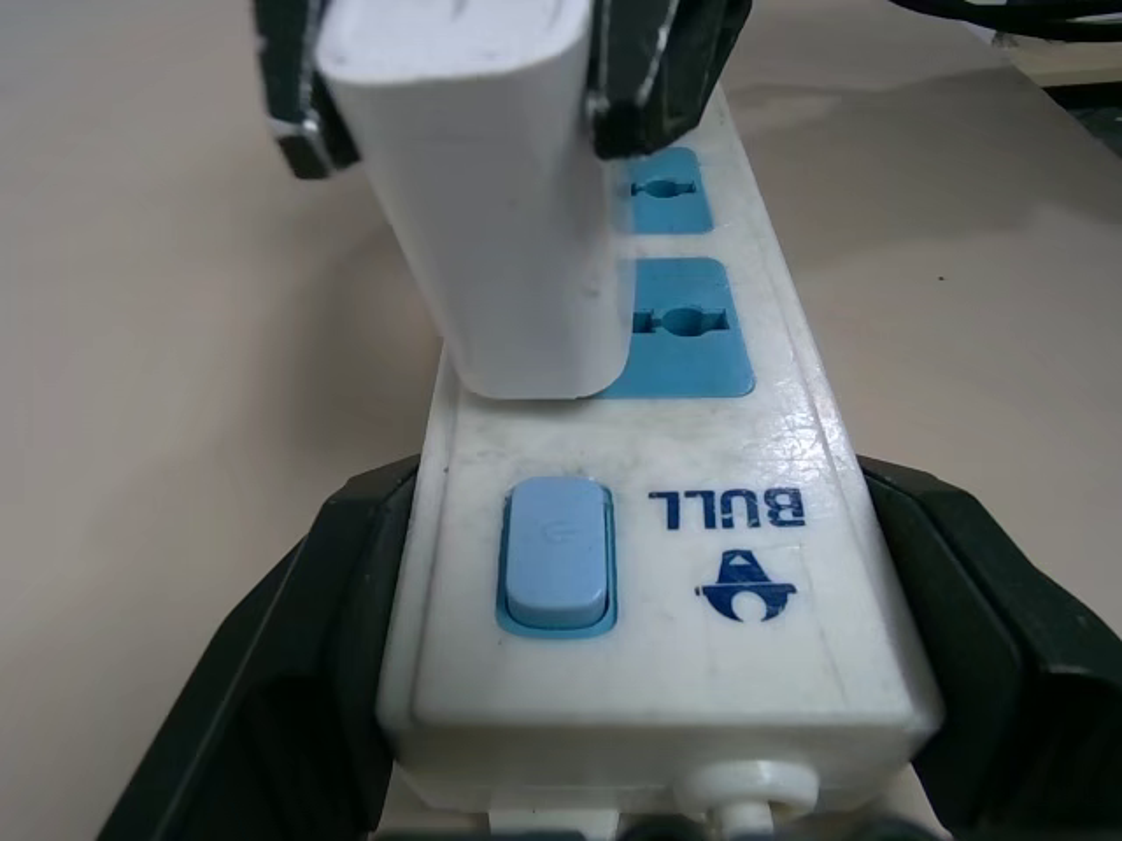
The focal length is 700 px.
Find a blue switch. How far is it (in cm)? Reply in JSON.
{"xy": [558, 558], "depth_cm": 7.5}
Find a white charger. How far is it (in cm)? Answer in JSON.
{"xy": [493, 211], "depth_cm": 6.2}
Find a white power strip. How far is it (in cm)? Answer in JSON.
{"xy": [702, 580], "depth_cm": 7.6}
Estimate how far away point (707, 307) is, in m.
0.105
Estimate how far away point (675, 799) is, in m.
0.076
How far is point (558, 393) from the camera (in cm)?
8.9
